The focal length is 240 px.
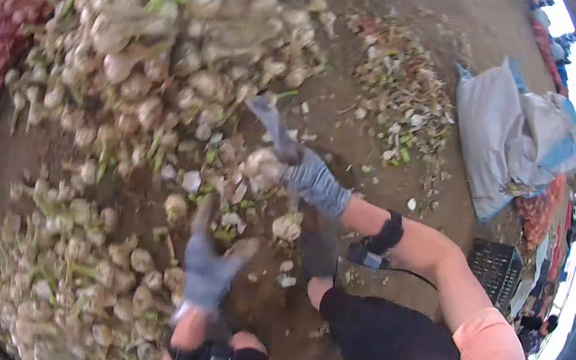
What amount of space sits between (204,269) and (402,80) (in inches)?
23.95

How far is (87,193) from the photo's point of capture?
0.431 meters

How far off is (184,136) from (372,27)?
558mm

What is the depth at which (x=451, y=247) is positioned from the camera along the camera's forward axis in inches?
11.82

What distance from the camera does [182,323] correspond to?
0.249m

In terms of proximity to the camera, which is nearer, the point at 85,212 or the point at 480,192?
the point at 85,212

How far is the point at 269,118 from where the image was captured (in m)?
0.314

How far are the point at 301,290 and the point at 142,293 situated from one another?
358 mm

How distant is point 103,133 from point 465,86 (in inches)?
42.93

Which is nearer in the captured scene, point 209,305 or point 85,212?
point 209,305

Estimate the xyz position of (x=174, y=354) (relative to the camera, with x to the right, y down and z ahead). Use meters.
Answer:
(-0.149, 0.243, 0.237)

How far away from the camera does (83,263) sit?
324mm

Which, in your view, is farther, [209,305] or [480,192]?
[480,192]

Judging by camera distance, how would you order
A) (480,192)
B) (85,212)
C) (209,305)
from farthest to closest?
1. (480,192)
2. (85,212)
3. (209,305)

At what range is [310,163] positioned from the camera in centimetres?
33.6

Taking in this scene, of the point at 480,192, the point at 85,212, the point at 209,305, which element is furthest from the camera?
the point at 480,192

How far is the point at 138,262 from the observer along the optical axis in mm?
402

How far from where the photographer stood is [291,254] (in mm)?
532

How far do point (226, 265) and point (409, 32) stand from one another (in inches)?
30.26

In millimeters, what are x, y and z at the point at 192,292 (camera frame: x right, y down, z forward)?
(-119, 145, 264)

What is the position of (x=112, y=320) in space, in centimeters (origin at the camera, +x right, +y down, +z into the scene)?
(-36.9, 30.4, 34.3)

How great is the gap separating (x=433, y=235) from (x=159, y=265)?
526mm

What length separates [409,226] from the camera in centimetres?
31.8
